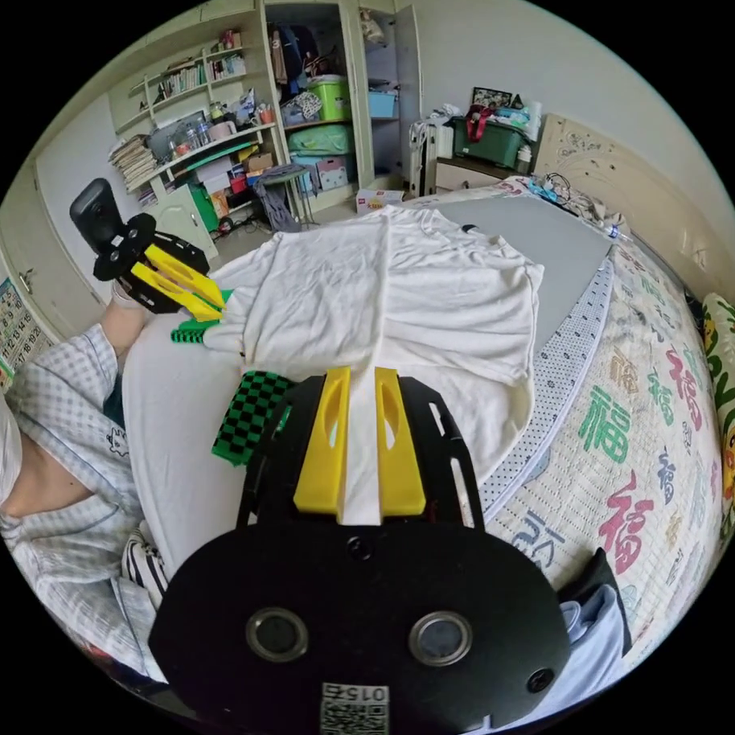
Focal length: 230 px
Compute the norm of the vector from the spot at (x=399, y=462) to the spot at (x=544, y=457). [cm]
21.4
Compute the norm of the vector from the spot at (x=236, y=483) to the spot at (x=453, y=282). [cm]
36.6
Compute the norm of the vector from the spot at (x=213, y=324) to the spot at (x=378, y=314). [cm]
22.6
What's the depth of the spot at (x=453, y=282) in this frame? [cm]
30.8
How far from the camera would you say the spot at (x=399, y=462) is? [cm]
7.0
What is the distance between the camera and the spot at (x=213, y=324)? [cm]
27.0
